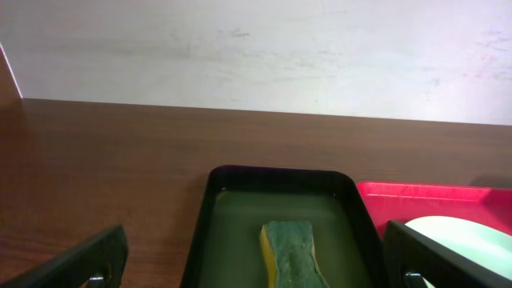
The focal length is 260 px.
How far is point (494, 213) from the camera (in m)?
0.36
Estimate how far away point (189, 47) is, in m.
0.55
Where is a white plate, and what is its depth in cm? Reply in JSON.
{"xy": [477, 241], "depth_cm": 30.5}
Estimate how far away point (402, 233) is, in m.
0.08
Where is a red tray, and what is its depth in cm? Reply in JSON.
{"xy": [397, 201], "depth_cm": 36.8}
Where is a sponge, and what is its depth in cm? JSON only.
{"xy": [286, 243], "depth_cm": 26.2}
